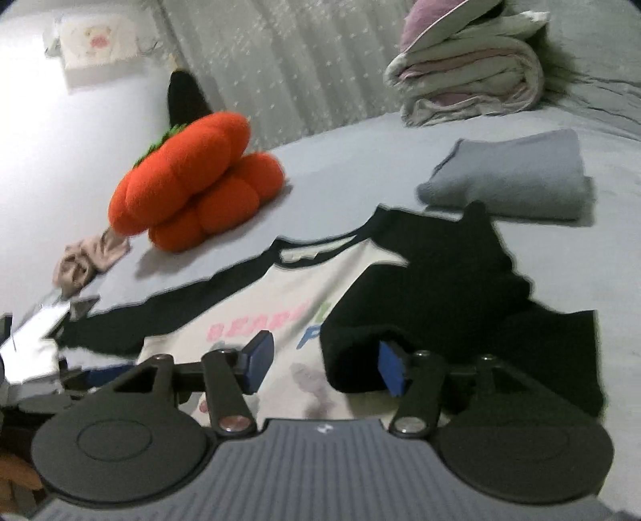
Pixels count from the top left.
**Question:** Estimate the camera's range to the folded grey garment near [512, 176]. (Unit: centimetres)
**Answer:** From the viewpoint of this photo, the folded grey garment near [512, 176] is 24.5 centimetres away.

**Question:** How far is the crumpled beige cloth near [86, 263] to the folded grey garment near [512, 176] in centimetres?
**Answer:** The segment joining the crumpled beige cloth near [86, 263] and the folded grey garment near [512, 176] has a length of 100.5 centimetres.

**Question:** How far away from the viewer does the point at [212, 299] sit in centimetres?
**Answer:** The point at [212, 299] has a depth from the camera of 32.9 centimetres.

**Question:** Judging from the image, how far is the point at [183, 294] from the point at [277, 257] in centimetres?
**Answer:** distance from the point at [183, 294] to the point at [277, 257] is roughly 13.4 centimetres

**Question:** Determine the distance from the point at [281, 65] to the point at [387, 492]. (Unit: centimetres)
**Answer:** From the point at [281, 65] to the point at [387, 492] it is 241.9 centimetres.

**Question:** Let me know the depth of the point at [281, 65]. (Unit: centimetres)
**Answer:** Relative to the camera, the point at [281, 65] sits at a depth of 187.1 centimetres.

